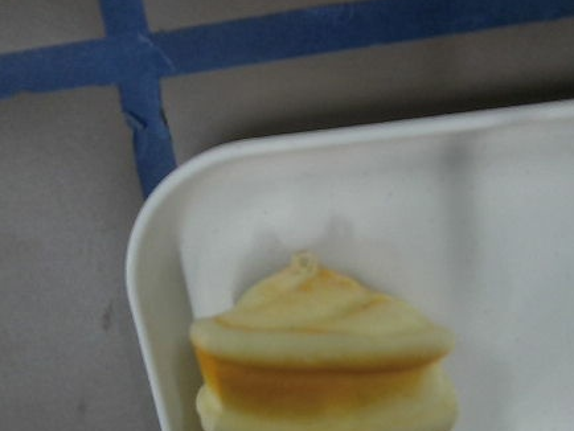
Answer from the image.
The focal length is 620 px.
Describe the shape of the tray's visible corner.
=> The corner is smoothly rounded.
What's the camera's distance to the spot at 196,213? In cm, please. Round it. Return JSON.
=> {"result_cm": 15}
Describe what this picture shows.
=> A pale yellow, swirled object with orange-brown shading sits in a white tray with a raised rim, on a grey surface marked with crossing strips of blue tape.
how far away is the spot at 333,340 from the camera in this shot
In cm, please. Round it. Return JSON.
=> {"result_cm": 12}
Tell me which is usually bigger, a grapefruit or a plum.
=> A grapefruit
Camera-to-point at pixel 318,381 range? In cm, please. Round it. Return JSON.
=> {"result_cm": 12}
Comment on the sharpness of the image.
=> The image is rather soft and slightly blurry.
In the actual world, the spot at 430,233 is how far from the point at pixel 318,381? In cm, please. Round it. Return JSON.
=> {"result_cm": 5}
